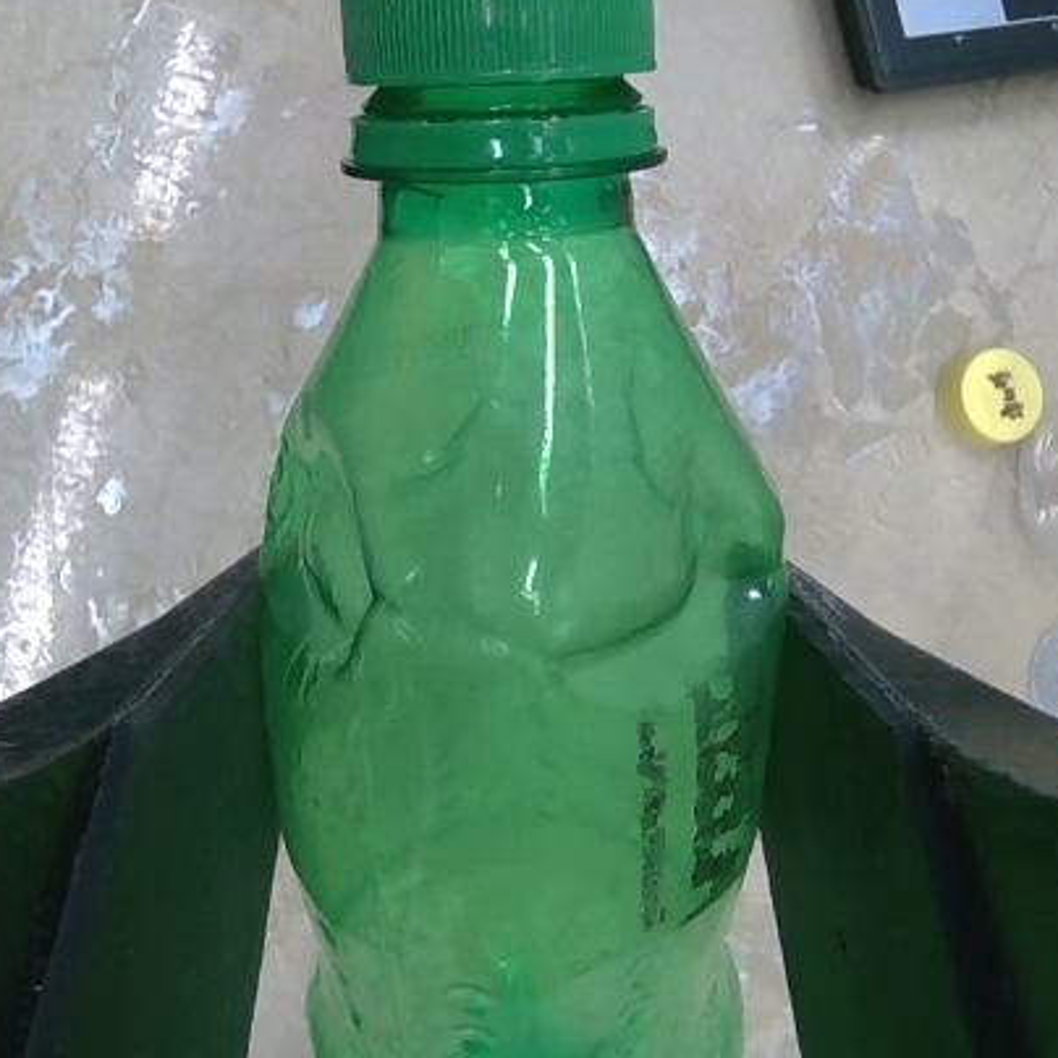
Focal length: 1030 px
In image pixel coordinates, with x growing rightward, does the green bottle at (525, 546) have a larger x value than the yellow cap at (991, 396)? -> no
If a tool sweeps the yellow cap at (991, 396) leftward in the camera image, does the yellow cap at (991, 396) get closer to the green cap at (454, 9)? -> yes
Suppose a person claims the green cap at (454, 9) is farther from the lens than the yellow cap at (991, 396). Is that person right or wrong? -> wrong
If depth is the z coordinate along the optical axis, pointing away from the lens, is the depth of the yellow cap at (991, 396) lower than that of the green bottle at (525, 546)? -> no
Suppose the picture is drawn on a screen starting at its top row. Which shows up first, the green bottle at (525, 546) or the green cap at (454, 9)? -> the green cap
